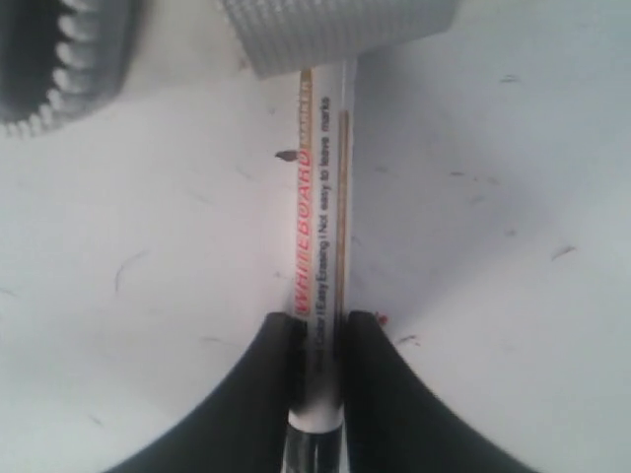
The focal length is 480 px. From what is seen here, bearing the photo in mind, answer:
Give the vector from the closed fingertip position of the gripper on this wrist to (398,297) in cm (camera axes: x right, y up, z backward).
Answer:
(2.0, 1.0, -0.7)

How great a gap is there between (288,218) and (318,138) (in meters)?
0.024

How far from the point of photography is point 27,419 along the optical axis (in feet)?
0.367

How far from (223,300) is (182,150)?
0.119 feet

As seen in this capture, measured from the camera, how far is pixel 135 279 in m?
0.111

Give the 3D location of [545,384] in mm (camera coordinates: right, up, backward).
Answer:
(67, -49, -142)

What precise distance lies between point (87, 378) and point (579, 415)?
0.449 feet

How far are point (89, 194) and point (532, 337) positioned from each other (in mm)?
122

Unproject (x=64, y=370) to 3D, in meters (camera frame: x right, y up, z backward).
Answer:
(-0.057, -0.035, -0.112)

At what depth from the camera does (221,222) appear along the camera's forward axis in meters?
0.113

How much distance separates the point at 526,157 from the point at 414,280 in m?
0.045

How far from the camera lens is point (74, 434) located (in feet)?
0.374

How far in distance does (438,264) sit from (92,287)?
85mm

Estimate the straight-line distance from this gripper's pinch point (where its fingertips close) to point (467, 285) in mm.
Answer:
43

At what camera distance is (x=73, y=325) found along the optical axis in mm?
110

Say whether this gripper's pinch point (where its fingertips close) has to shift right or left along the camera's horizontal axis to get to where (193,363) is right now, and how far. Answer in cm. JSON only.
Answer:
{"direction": "left", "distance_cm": 3.0}

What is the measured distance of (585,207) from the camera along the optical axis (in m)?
0.137

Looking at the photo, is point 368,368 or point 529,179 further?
point 529,179

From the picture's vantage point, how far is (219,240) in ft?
0.373

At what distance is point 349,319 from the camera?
11.1cm

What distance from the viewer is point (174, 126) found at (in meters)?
0.109

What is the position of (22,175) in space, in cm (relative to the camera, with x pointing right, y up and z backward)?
(-6.2, 0.8, -10.4)

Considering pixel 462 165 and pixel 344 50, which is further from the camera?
pixel 462 165

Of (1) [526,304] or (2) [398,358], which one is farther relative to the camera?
(1) [526,304]

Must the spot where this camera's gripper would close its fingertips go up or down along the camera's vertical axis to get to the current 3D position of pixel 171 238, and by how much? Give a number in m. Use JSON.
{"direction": "up", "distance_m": 0.026}
